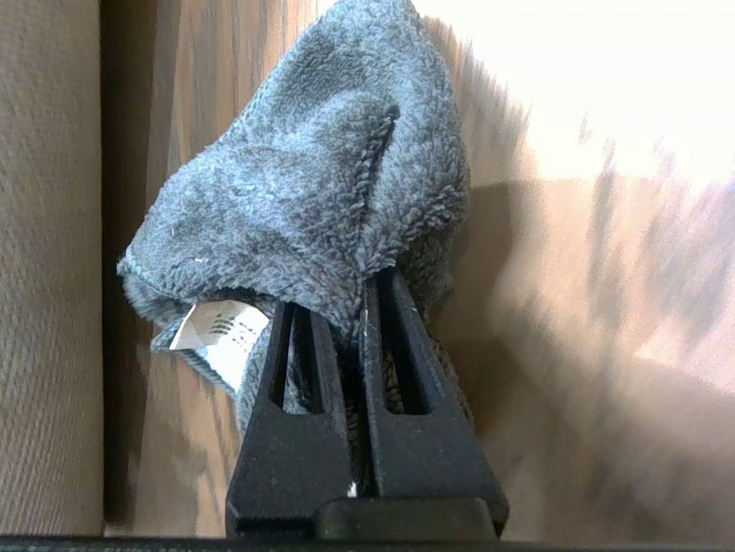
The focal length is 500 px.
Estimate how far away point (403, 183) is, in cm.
10.9
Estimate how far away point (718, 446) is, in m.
0.105
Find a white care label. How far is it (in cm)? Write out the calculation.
Pixel: (223, 324)
Endpoints: (207, 361), (237, 301)
Size in the image = √((237 − 207)² + (361 − 301)²) = 67 px
Real size ≈ 1.8 cm
Distance = focal length × real size ÷ size in the image = 500 × 1.8 ÷ 67 = 13.4 cm
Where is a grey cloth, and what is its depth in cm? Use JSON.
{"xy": [318, 198], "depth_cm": 10.9}
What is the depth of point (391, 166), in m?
0.110
